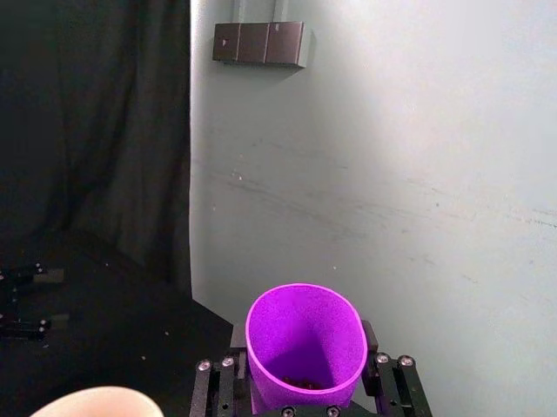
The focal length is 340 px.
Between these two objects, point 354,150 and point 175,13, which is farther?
point 175,13

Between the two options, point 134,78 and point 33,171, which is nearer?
point 33,171

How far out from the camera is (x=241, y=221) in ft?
3.140

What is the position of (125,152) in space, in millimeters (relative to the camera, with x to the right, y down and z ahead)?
(-411, -153, 922)

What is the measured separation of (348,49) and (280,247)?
489mm

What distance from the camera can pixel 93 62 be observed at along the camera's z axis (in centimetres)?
80.0

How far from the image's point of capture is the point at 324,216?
2.628 feet

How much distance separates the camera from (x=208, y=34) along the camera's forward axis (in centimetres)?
89.4

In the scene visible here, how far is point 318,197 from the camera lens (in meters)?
0.801

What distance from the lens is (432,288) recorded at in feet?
2.242

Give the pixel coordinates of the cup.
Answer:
(305,347)

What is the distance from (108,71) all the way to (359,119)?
0.613m

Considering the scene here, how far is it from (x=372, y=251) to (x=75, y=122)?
29.76 inches

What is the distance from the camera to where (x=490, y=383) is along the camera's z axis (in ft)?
2.126

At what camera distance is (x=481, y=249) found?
0.621m

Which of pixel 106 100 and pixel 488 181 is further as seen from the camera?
pixel 106 100

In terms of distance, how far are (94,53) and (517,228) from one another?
3.133 feet

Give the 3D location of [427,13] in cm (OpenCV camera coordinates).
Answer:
(27.1, -35.6, 61.6)
